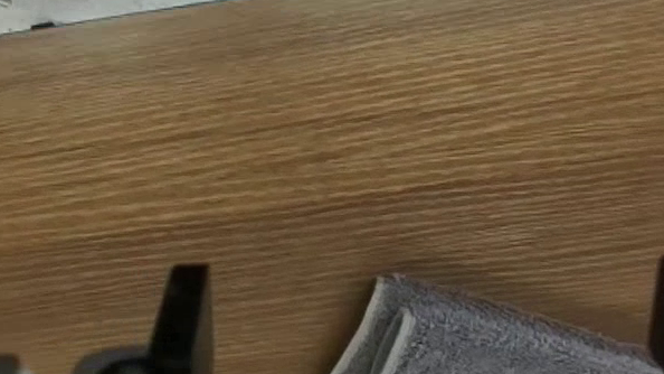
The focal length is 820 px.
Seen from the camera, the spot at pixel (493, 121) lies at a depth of 43.5 cm.
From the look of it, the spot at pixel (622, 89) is 43.7 cm from the camera.
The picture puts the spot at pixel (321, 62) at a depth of 42.5 cm.
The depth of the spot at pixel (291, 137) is 43.0 cm.
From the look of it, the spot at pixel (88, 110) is 42.1 cm from the camera.
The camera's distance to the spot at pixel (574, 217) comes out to 44.5 cm.
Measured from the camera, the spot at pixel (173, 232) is 43.2 cm away.
